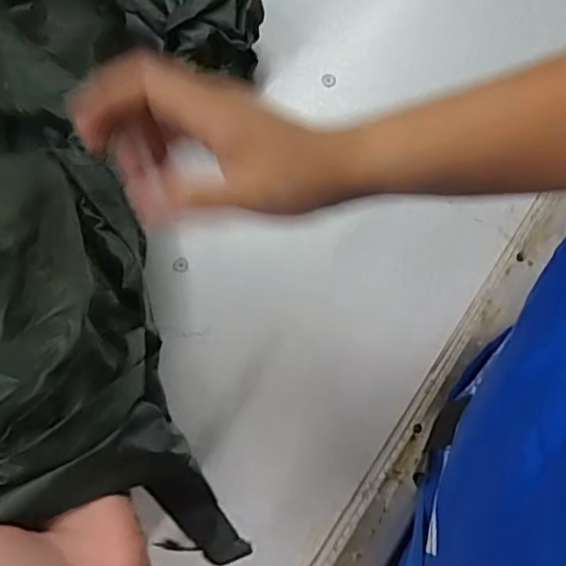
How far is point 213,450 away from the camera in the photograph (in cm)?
51.2

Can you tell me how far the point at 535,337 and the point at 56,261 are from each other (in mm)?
239

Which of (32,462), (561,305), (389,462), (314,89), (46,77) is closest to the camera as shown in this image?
(561,305)

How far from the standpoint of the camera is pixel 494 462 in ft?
0.763

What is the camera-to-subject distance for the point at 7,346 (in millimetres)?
261

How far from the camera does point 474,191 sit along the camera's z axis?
0.334 meters

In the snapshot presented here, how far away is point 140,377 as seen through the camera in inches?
11.78

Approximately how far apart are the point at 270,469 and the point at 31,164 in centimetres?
30.4

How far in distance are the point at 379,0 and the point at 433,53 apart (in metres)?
0.088

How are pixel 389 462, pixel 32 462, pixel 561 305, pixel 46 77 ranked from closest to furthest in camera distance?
pixel 561 305, pixel 32 462, pixel 46 77, pixel 389 462

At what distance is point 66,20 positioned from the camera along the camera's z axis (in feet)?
1.684

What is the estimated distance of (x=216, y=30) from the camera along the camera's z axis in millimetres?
525

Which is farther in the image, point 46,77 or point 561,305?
point 46,77

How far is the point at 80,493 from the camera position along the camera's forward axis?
0.880 feet

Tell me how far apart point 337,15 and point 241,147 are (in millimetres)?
444

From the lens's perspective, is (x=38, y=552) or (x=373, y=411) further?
(x=373, y=411)

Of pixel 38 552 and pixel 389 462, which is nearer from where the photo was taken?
pixel 38 552

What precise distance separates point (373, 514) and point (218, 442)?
13.9 cm

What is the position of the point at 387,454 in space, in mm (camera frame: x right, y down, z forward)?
(89, 141, 512)

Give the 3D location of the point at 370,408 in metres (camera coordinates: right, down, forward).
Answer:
(0.077, 0.107, 0.528)

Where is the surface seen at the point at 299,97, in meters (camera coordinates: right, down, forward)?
(0.018, -0.194, 0.596)

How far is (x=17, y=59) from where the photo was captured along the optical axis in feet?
1.568

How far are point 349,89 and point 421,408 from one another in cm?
32.6
